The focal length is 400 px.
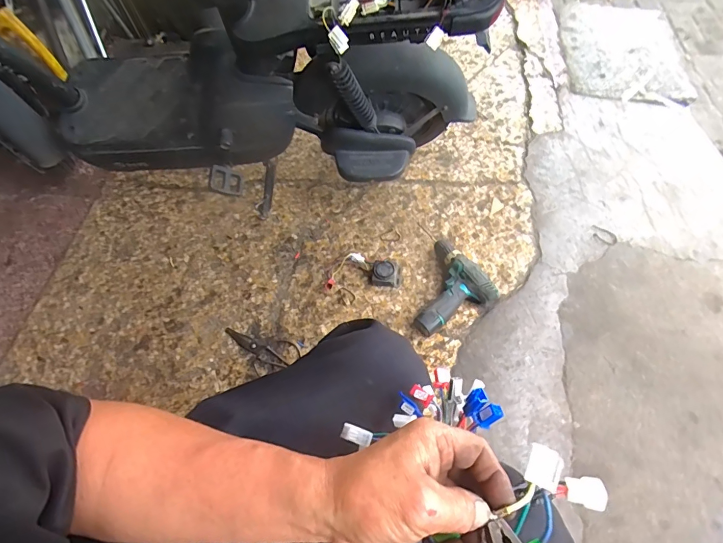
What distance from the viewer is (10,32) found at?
1.070 meters

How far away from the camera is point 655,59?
134.4cm

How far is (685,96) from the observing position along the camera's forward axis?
1.249 meters

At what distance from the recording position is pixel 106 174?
1.114 meters

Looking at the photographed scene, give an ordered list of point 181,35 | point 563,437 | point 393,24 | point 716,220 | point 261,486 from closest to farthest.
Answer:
point 261,486
point 393,24
point 563,437
point 716,220
point 181,35

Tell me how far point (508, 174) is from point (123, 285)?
101.5 centimetres

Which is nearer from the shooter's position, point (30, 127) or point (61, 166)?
point (30, 127)

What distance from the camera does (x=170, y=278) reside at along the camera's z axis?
959mm

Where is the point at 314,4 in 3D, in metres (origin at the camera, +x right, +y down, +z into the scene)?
(-0.078, -0.438, 0.650)

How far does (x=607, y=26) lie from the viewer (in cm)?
148.1

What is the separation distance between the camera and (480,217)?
0.999 m

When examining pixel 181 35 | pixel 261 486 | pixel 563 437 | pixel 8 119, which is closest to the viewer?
pixel 261 486

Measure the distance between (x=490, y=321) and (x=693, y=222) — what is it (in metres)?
0.653

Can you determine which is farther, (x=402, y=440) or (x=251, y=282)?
(x=251, y=282)

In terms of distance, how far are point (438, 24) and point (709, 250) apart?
35.94 inches

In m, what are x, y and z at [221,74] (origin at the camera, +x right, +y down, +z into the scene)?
(-0.306, -0.429, 0.862)

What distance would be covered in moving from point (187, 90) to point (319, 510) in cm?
96.0

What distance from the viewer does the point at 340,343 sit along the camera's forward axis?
0.444m

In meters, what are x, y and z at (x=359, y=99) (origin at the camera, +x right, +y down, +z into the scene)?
(-0.005, -0.344, 0.791)

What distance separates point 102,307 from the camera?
0.923 m

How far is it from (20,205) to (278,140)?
2.560 feet

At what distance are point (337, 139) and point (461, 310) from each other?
47.8 cm

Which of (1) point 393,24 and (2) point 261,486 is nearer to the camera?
(2) point 261,486
